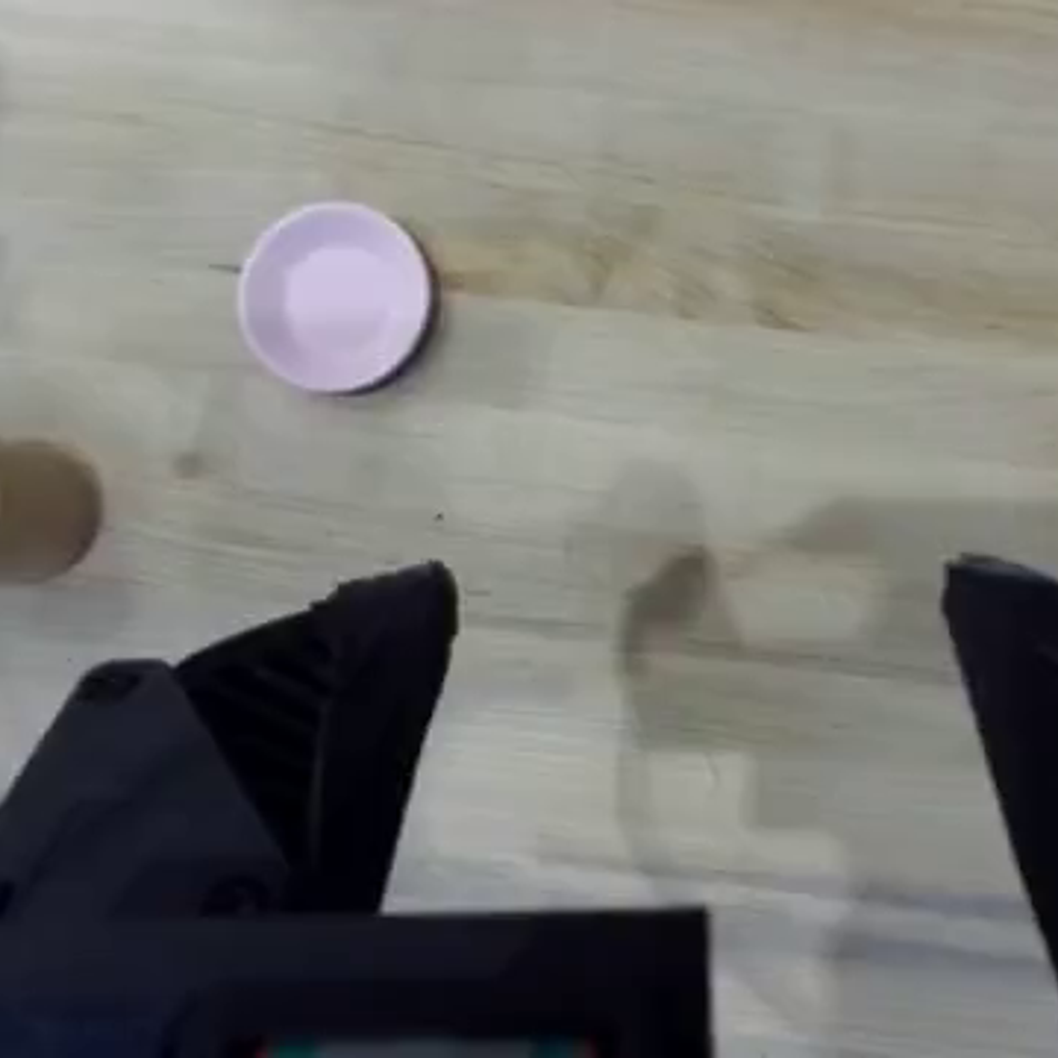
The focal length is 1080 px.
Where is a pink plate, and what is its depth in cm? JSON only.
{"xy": [336, 295], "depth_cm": 44.7}
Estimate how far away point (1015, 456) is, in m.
0.436
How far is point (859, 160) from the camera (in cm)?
44.7
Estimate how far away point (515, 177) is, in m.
0.452
